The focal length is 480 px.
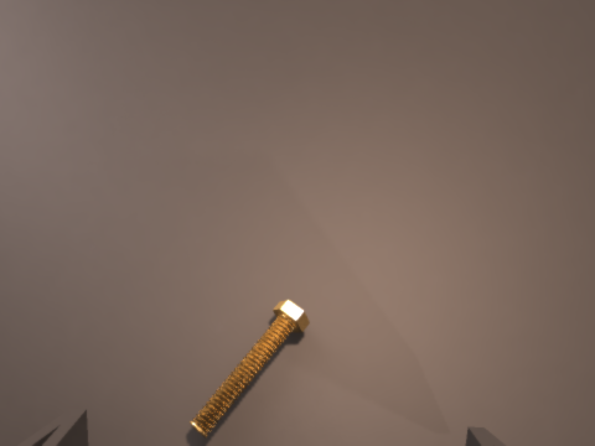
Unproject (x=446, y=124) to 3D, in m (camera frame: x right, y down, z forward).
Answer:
(0.060, -0.039, 0.194)

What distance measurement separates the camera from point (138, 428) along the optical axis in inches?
4.80

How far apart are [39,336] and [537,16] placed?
0.259 metres

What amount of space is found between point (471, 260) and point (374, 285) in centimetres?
3.4

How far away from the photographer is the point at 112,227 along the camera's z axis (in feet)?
0.510

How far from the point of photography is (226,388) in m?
0.123

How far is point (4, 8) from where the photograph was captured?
219 millimetres

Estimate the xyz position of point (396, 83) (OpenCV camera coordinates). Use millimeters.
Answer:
(42, -60, 206)

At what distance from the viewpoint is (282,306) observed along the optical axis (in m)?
0.134

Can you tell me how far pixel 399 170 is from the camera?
0.179 m

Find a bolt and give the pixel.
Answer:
(251, 364)

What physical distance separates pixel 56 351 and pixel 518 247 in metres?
0.148

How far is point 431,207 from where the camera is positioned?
0.557 feet

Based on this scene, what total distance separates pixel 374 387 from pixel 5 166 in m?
0.146

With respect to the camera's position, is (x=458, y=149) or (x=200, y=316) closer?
(x=200, y=316)

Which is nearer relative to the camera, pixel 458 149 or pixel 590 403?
pixel 590 403

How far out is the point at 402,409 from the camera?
0.130 metres
